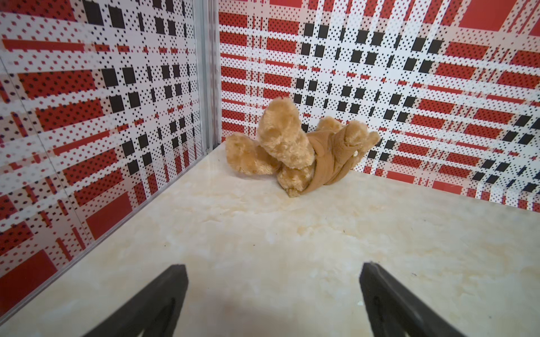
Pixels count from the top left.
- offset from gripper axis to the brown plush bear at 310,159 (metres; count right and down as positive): (0.06, 0.04)
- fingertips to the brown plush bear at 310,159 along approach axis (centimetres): 22
